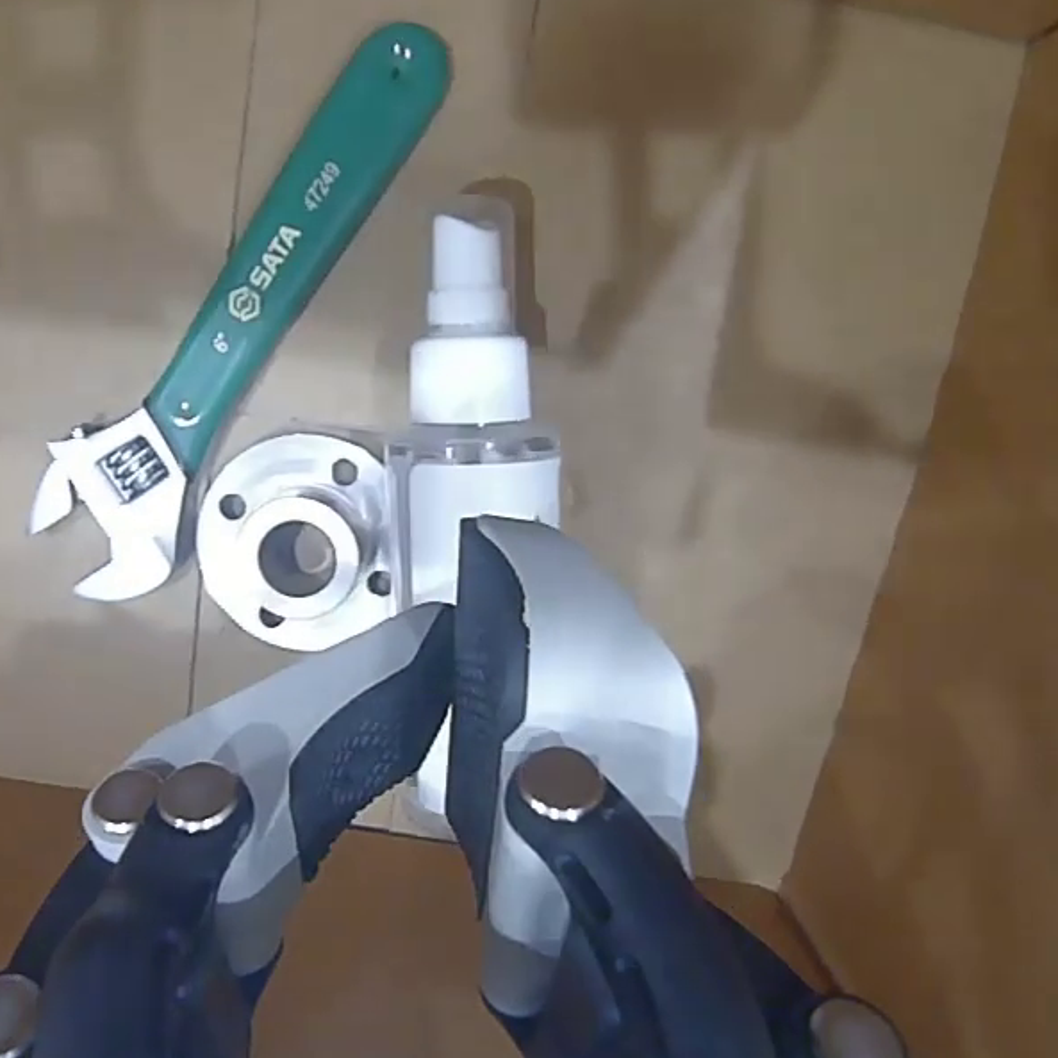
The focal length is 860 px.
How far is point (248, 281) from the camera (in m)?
0.200
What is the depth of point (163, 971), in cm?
7.2
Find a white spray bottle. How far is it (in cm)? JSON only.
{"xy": [479, 391], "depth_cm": 17.9}
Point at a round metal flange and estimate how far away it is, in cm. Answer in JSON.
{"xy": [300, 552], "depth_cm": 22.1}
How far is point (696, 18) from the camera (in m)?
0.188
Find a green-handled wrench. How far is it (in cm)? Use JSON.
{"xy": [261, 270], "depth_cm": 20.0}
